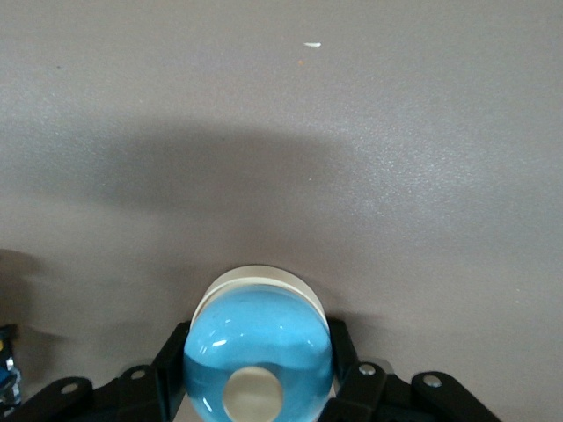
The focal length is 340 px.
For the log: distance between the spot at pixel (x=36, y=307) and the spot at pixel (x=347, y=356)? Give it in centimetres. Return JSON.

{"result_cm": 13.8}

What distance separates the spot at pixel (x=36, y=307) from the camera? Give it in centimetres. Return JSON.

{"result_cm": 15.2}

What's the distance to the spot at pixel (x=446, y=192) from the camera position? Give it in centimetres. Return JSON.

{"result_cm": 14.2}

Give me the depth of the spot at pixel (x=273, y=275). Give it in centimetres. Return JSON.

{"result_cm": 14.1}

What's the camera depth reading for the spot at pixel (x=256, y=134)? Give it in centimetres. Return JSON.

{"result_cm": 14.0}

